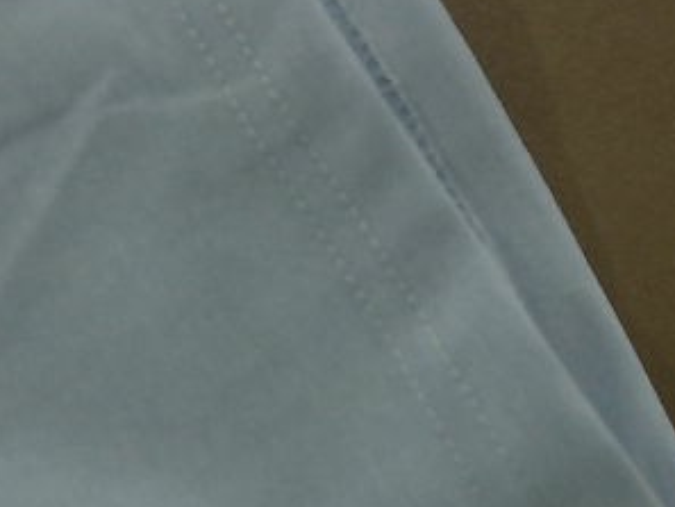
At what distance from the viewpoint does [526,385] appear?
0.157m

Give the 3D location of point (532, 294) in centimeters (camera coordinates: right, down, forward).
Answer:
(3.0, 0.6, 15.8)

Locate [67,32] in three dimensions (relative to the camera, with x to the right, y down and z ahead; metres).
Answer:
(-0.043, -0.035, 0.170)

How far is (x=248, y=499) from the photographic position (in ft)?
0.524

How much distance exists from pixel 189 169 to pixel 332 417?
44 millimetres

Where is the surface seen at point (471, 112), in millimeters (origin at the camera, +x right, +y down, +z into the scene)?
(21, -22, 162)

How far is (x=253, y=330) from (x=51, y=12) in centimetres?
6.0

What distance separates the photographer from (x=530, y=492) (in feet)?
0.510

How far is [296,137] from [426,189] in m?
0.022

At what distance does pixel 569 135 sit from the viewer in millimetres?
160

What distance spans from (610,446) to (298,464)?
47 mm

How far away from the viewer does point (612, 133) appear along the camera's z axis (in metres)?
0.159

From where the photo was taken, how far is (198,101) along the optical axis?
166 mm

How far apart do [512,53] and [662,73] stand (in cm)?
2.3

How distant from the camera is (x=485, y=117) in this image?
0.161 metres

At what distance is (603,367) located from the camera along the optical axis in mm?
156

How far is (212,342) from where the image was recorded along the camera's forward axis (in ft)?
0.534

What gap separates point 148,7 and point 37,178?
0.105 ft
